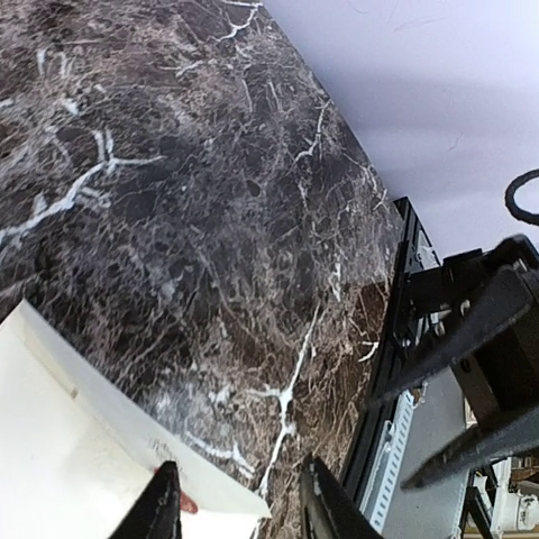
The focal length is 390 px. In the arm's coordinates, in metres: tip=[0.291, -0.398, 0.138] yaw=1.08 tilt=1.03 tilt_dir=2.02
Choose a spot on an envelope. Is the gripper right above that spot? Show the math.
Envelope: at (32, 448)
Where the gripper would land: (76, 436)
Error right in the picture ≈ -0.024 m
Error up in the picture ≈ -0.007 m
Picture right, in the arm's axes = (cos(yaw), sin(yaw)) = (cos(1.08), sin(1.08)) = (0.471, 0.882)
Picture up, in the arm's axes = (-sin(yaw), cos(yaw)) = (-0.882, 0.471)
Move = error right × picture right + error up × picture up = -0.024 × (0.471, 0.882) + (-0.007) × (-0.882, 0.471) = (-0.005, -0.024) m
Goal = tip + move = (0.291, -0.398) + (-0.005, -0.024) = (0.286, -0.422) m
Distance to move = √((-0.005)² + (-0.024)²) = 0.025 m
Lined up (within 0.02 m)? 0.025 ≥ 0.02, so no
